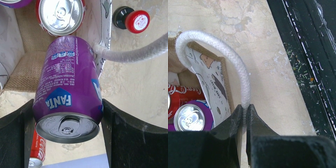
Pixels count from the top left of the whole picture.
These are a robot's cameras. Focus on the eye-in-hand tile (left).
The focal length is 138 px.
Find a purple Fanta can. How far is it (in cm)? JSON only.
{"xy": [67, 84], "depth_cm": 11.3}
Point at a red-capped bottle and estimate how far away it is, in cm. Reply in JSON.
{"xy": [136, 21], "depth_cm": 21.7}
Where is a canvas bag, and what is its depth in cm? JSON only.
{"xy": [21, 75], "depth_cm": 18.3}
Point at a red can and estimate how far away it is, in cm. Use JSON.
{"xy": [60, 13], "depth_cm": 16.4}
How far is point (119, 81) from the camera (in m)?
0.369
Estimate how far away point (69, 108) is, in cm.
10.1
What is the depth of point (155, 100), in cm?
42.2
